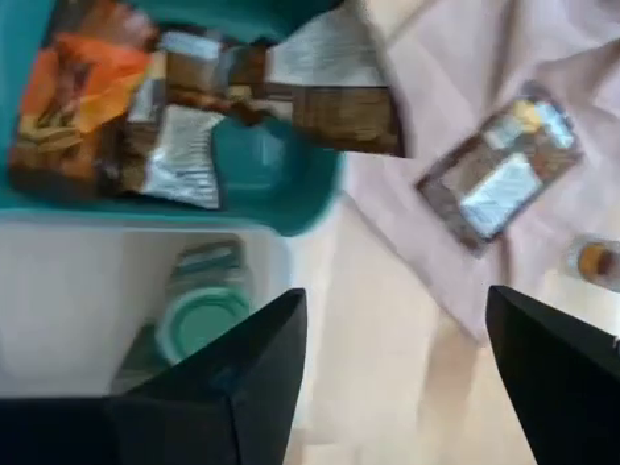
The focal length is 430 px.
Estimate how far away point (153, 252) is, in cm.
28.7
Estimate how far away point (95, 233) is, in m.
0.276
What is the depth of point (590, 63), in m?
0.333
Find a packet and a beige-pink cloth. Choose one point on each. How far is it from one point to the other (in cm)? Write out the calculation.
Packet: pixel (484, 182), depth ≈ 32.7 cm
Beige-pink cloth: pixel (599, 48), depth ≈ 32.8 cm
Difference in the image plane ≈ 13.8 cm
Depth difference = 32.8 − 32.7 = 0.1 cm
Straight-line distance = √(difference in the image plane² + depth difference²) = √(13.8² + 0.1²) = 13.8 cm
